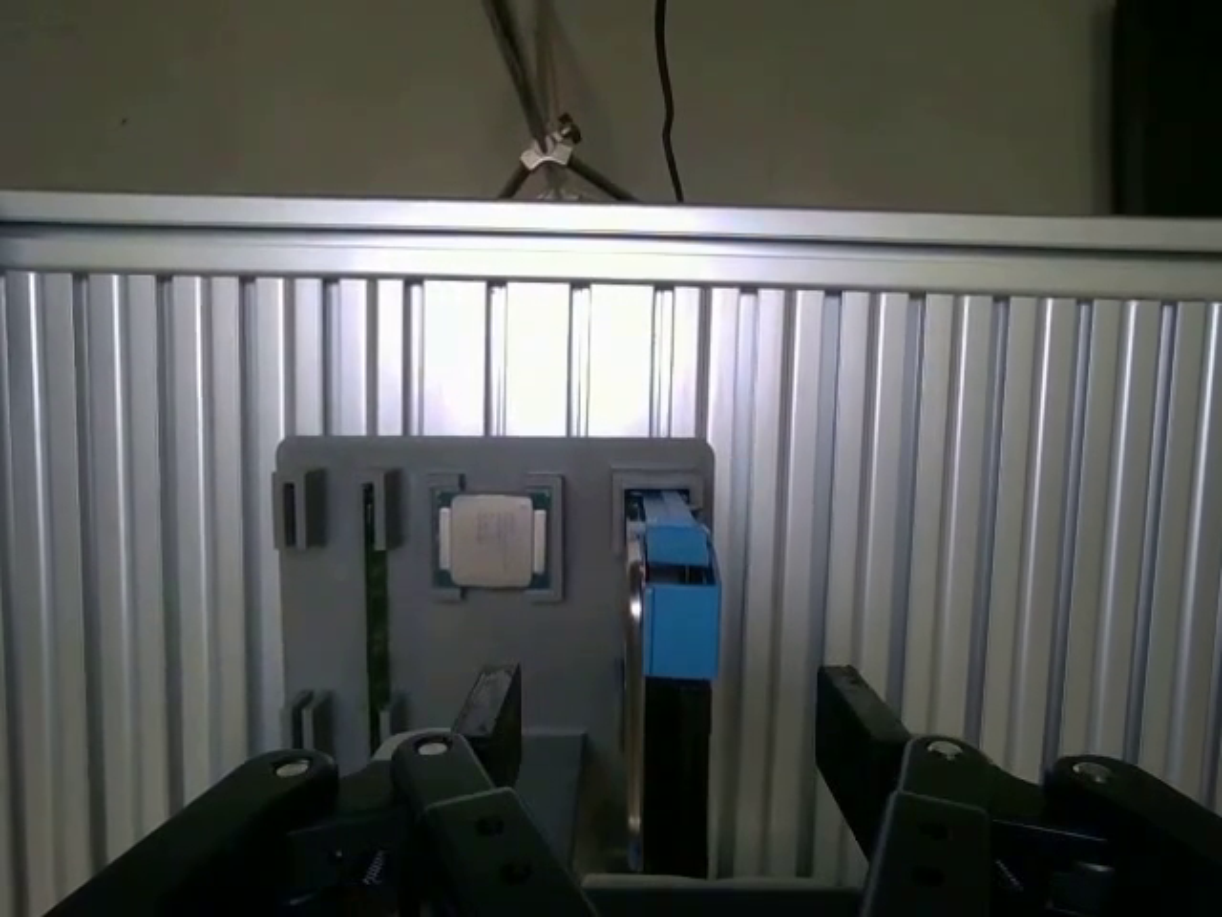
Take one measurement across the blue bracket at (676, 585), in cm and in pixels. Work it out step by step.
True size: about 2.0 cm
Edges: (645, 586), (718, 584)
Size in pixels = sqrt((718 - 645)^2 + (586 - 584)^2) = 73 px
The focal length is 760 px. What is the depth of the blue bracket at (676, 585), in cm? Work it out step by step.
Distance = focal length * true size / size in pixels = 760 * 2.0 / 73 = 20.8 cm
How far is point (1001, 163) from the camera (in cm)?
110.8
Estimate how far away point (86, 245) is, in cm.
35.5
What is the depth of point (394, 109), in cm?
109.5
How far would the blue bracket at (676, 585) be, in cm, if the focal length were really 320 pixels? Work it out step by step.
Distance = focal length * true size / size in pixels = 320 * 2.0 / 73 = 8.8 cm
